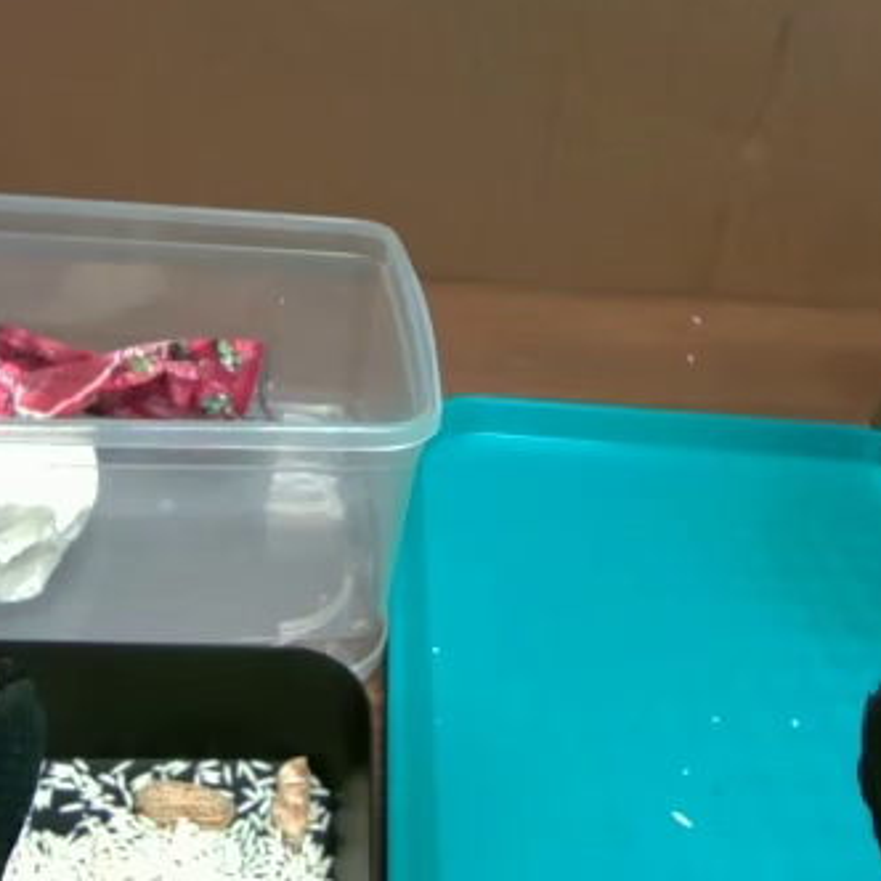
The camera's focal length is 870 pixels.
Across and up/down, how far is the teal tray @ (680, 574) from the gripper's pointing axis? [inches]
3.9 in to the right, 6.2 in down
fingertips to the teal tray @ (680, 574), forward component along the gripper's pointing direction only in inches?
9.2 in
